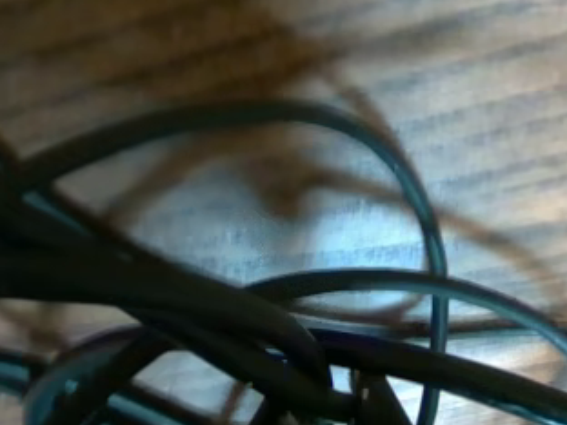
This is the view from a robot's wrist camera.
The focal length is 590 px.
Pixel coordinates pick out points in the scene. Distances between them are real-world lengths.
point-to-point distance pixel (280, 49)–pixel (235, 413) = 8.7 cm.
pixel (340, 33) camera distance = 9.5 cm.
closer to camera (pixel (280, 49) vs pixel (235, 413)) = Pixel (280, 49).
